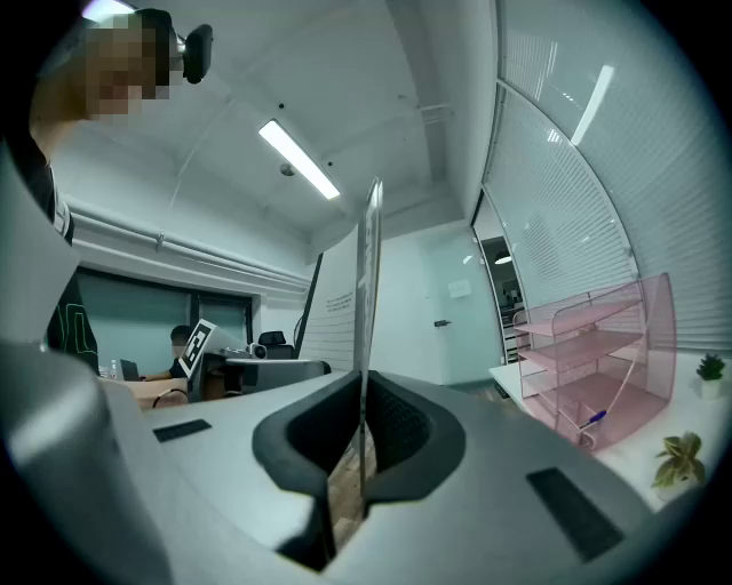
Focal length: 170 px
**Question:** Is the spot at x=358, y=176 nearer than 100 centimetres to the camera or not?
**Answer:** no

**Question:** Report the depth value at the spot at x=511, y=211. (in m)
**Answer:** 1.094 metres

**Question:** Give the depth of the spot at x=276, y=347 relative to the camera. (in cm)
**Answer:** 187.0 centimetres

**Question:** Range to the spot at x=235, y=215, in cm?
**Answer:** 206.4 centimetres

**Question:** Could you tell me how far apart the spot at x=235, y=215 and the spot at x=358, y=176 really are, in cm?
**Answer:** 195.3 centimetres

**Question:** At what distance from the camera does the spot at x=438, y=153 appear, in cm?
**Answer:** 206.8 centimetres

